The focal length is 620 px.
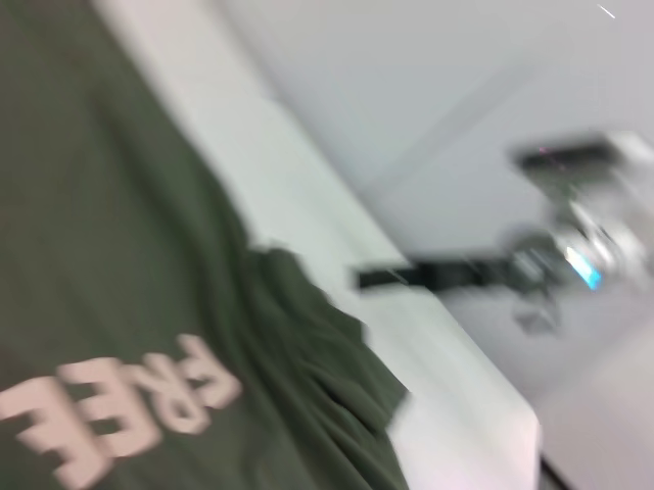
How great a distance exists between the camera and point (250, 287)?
454 mm

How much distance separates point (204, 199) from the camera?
493mm

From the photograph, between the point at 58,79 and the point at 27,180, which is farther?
the point at 58,79

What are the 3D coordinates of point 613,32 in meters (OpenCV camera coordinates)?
(0.352, -0.260, 0.754)

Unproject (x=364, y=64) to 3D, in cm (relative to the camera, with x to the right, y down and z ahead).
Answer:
(6.1, -25.6, 86.9)

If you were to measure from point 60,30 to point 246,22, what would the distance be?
1.591 feet

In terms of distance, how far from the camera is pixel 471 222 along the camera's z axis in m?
0.843

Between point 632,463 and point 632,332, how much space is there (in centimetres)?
18.1

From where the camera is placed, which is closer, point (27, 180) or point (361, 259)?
point (27, 180)

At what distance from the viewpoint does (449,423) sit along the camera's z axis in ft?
1.936

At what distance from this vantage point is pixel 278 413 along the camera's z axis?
388 mm

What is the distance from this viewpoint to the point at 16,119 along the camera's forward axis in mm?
375

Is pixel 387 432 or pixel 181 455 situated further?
pixel 387 432

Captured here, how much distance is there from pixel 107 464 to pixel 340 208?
51.7 cm

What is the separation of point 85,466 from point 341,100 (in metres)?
0.703

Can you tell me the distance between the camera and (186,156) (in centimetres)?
51.4

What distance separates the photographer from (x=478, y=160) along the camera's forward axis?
83.0 centimetres

